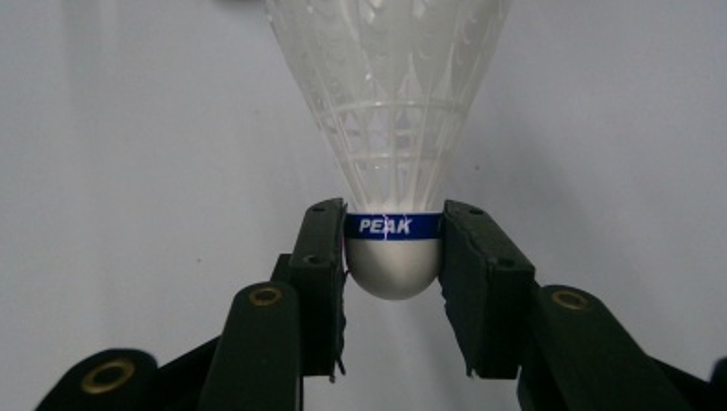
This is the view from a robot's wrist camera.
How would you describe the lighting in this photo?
Dim and fairly even
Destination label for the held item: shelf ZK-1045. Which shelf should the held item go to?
The held item should go to shelf ZK-1045.
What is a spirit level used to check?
Whether a surface is level
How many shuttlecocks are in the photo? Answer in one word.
One
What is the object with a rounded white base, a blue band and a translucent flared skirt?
It is a shuttlecock.
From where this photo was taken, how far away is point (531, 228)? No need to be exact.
7 inches
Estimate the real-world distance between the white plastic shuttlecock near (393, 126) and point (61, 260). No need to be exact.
7 inches
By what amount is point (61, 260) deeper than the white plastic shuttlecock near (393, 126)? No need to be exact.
4 inches
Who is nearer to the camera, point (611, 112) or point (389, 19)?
point (389, 19)
